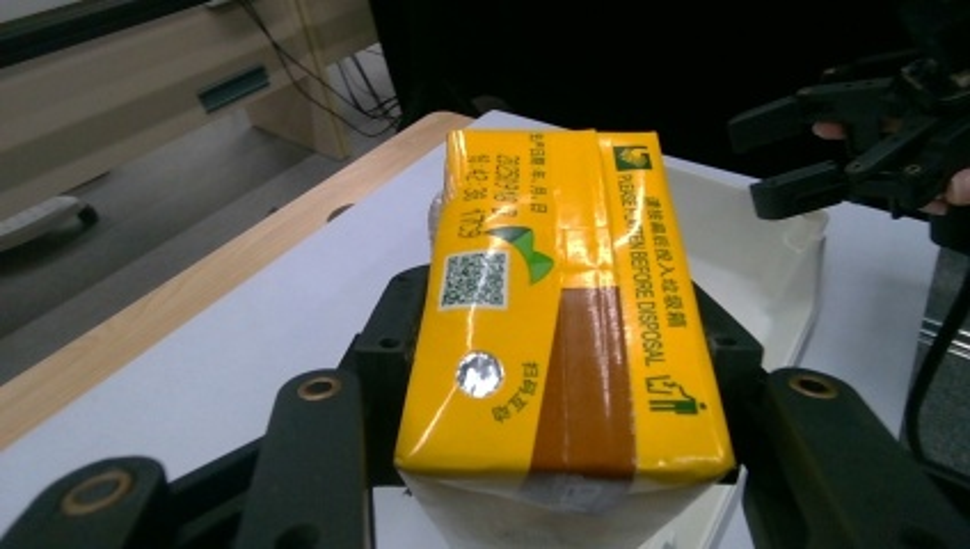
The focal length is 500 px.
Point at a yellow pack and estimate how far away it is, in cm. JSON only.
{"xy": [563, 417], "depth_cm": 6.6}
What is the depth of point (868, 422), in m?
0.06
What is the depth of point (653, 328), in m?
0.07
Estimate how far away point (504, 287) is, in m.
0.08
